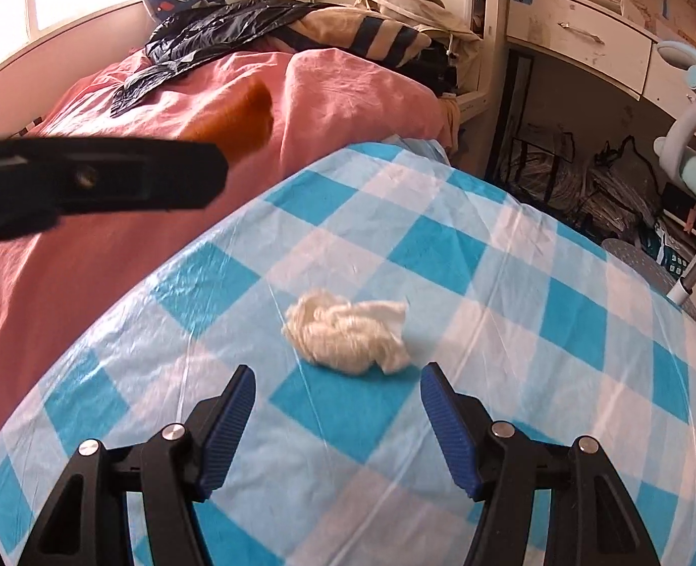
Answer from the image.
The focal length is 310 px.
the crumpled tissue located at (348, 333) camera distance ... 15 cm
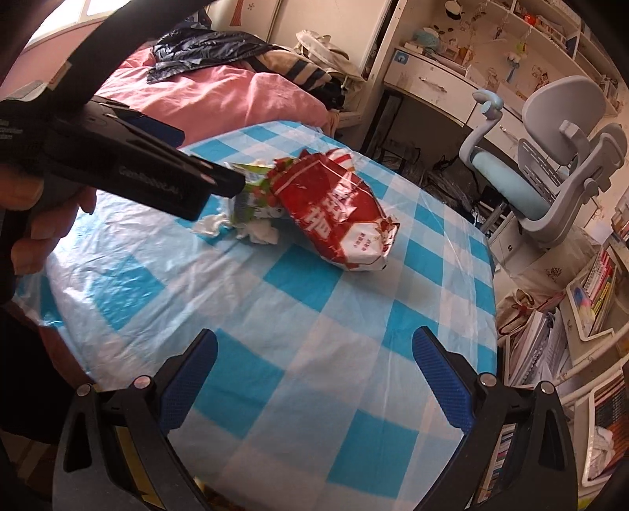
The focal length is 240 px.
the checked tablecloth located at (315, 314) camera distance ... 19 cm
